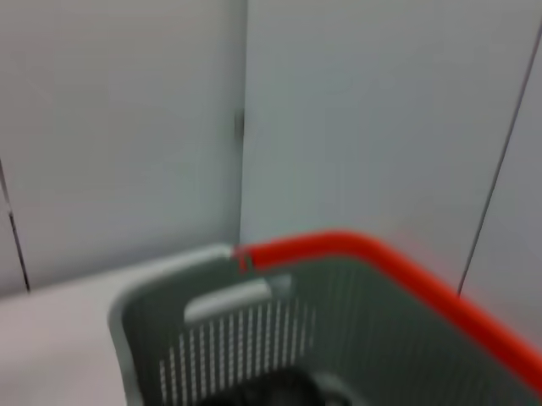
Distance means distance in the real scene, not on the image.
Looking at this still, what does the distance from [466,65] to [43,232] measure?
1.680 ft

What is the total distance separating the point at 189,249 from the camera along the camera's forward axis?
0.784 m

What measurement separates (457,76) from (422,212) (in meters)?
0.133

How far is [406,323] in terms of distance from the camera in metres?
0.480

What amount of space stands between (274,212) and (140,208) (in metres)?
0.184

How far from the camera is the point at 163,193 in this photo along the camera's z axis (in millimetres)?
703

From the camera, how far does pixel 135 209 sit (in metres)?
0.692

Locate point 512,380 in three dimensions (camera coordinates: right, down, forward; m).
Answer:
(0.181, 0.133, 0.396)

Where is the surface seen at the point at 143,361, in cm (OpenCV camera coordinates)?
(-11.4, 13.4, 44.4)

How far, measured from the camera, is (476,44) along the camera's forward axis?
1.364 feet

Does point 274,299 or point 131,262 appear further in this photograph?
point 131,262

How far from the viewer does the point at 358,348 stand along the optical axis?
21.26 inches

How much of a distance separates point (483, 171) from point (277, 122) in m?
0.297

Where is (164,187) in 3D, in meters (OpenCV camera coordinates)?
(-0.152, -0.026, 0.699)

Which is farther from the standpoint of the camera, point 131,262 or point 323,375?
point 131,262

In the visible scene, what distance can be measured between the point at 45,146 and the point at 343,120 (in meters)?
0.338

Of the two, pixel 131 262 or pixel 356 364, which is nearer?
pixel 356 364

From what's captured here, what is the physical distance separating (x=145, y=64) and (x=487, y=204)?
408mm

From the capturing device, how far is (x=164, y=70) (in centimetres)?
62.1

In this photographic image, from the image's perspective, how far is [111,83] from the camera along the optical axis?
595 mm

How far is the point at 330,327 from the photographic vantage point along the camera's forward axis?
54.4cm
